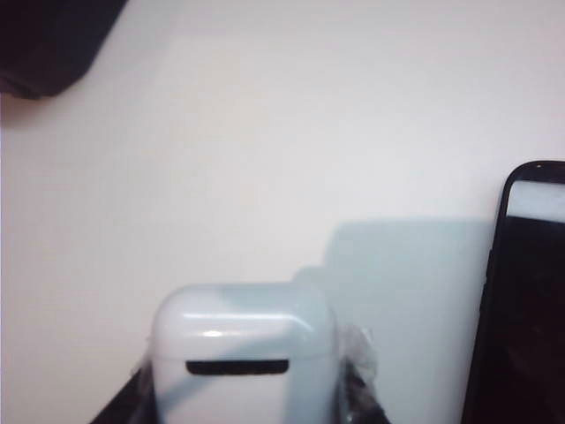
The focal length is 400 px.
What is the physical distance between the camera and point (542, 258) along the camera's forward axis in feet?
0.51

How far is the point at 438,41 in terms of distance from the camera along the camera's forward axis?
0.738 feet

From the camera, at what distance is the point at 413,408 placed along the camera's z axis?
164mm

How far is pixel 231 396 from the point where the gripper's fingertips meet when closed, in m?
0.01

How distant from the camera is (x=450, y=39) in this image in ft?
0.73

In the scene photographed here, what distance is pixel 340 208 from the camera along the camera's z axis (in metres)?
0.21

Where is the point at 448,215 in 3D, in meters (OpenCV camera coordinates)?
(0.075, 0.002, 0.187)

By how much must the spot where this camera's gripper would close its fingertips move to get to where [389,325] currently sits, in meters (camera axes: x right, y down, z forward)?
(0.055, 0.014, 0.084)

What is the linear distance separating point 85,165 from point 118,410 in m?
0.27

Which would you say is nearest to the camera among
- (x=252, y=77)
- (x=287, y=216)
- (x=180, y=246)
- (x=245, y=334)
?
(x=245, y=334)

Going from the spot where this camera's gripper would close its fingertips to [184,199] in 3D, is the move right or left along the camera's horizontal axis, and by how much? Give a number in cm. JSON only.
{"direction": "left", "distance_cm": 5.7}

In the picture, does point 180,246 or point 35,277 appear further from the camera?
point 35,277

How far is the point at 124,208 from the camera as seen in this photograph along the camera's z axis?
27.6 centimetres

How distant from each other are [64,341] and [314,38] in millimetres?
250

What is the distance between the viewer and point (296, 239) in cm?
21.4

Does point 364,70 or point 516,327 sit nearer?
point 516,327

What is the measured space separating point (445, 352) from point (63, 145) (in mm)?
320

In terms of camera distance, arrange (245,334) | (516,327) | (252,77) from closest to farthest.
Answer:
1. (245,334)
2. (516,327)
3. (252,77)

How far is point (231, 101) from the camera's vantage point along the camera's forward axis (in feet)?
0.90

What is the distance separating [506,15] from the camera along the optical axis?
0.702 ft

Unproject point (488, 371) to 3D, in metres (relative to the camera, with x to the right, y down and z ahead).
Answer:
(0.074, 0.059, 0.149)

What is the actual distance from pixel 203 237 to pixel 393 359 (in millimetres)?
126

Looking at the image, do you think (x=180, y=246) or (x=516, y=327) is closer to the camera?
(x=516, y=327)

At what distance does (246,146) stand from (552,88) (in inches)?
6.45

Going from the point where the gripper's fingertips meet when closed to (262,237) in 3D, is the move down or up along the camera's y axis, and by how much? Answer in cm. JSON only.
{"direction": "up", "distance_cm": 2.2}

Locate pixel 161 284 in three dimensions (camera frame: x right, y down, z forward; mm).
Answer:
(-74, 44, 239)
